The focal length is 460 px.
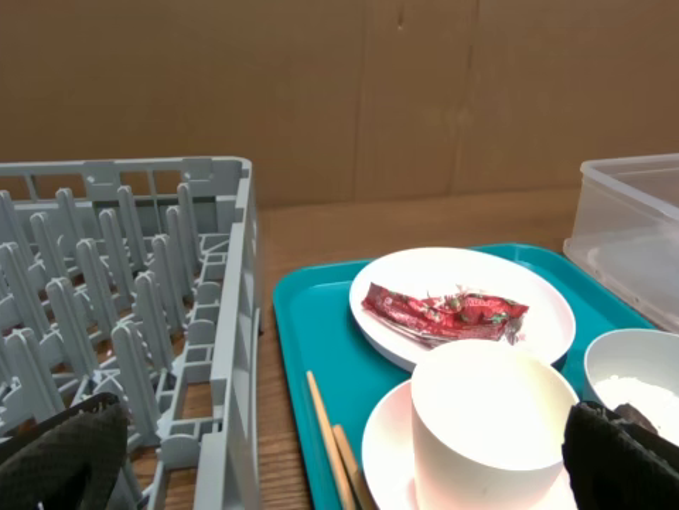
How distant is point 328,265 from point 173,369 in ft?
0.58

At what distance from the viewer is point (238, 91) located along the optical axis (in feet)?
1.75

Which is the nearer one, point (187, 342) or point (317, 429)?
point (317, 429)

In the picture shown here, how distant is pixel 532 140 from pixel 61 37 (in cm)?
59.2

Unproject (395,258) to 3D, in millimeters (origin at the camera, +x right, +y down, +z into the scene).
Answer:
(55, 4, 450)

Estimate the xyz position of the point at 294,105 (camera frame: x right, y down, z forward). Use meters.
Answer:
(-0.053, -0.180, 0.555)

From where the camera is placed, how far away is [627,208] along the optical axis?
0.41m

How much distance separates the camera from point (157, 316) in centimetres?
30.2

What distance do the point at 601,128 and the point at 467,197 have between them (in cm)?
22.8

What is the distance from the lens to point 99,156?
54.0 centimetres

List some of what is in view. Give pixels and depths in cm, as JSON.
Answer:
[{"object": "cup", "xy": [488, 417], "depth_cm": 20.3}]

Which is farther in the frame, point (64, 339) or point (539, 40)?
point (539, 40)

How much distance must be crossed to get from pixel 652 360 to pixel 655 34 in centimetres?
51.9

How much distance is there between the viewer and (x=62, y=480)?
0.250 feet

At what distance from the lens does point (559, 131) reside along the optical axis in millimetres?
653

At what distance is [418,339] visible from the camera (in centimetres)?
35.9

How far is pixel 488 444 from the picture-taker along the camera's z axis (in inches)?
7.41

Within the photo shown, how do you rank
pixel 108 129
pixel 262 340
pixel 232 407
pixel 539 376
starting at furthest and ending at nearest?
pixel 108 129 > pixel 262 340 > pixel 539 376 > pixel 232 407
